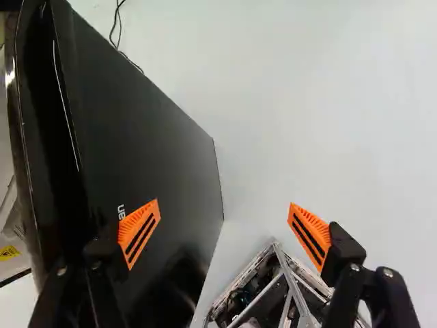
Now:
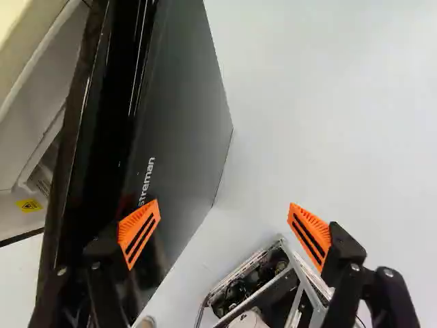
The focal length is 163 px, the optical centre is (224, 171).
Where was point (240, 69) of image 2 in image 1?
[212, 82]
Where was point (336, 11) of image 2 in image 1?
[296, 13]
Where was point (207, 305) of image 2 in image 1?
[211, 319]
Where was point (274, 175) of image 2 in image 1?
[259, 180]
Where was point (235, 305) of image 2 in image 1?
[237, 316]
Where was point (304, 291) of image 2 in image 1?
[292, 297]
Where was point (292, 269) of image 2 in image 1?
[283, 275]
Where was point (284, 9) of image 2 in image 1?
[246, 19]
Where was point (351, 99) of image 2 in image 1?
[324, 95]
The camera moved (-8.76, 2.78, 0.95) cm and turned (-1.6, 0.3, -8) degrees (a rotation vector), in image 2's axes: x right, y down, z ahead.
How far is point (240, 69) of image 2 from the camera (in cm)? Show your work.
Match in image 1: (212, 82)
Lens distortion: small
With the camera's turn undone = (212, 82) rotated by (1.6, -0.3, 8) degrees = (224, 75)
Disparity in x = 224 - 240 = -16 px
Pixels from centre = 224 - 224 = 0 px
Depth = (focal length * move right - pixels from centre * move ahead) / disparity = (163 * (-8.76) - 0 * 0.95) / (-16) = (-1427.88 - 0) / (-16) = -1427.88 / (-16) = 89.2 cm
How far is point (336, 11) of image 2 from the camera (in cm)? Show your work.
Match in image 1: (296, 13)
Lens distortion: too large to triangulate
Depth ≈ 81.9 cm
